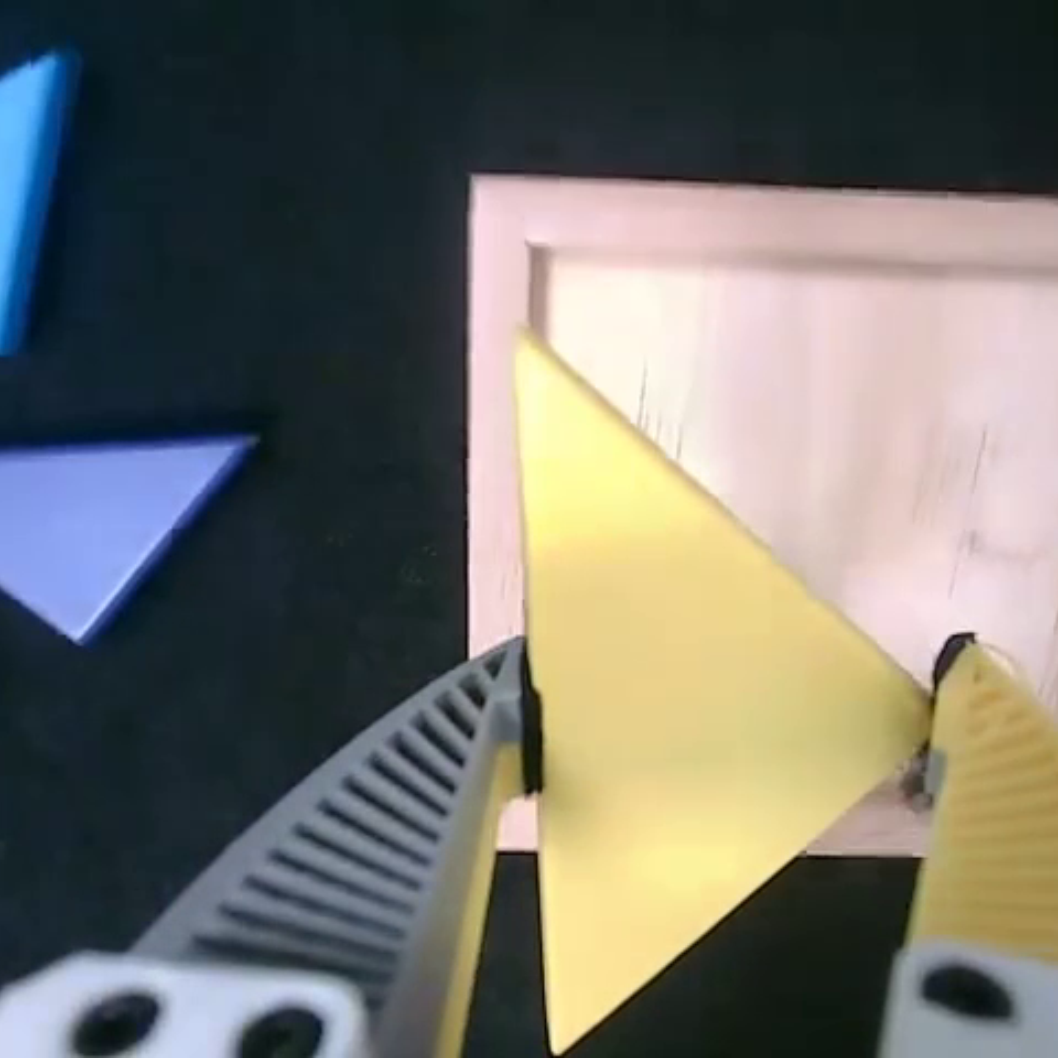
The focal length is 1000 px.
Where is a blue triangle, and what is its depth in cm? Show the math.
Location: (65, 527)
Edge pixels: (86, 448), (98, 626)
Span in the image = sqrt((98 - 86)**2 + (626 - 448)**2) = 178 px
Real span ~ 3.0 cm
Depth = focal length * real span / span in the image = 1000 * 3.0 / 178 = 16.9 cm
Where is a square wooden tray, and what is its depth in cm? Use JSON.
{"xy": [926, 386], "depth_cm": 16.9}
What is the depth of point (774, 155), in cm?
16.0
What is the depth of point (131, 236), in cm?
16.0
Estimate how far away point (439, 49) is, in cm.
15.5
